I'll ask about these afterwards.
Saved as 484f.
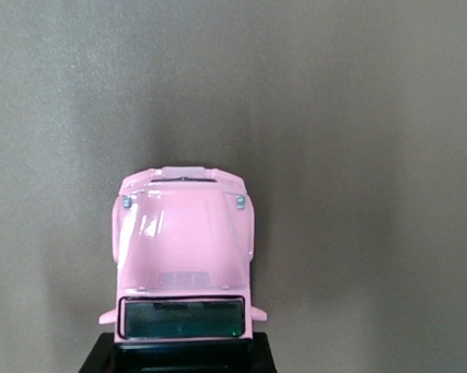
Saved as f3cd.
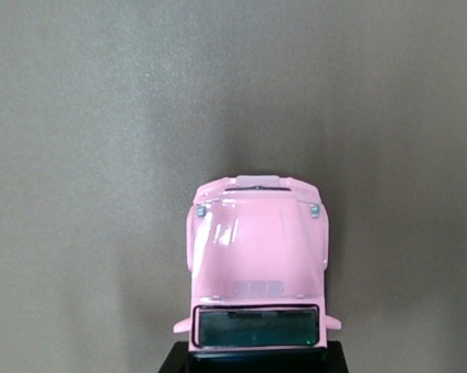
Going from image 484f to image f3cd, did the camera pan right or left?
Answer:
Left
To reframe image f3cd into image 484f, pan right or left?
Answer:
Right
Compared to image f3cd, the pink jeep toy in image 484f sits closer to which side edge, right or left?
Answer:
Left
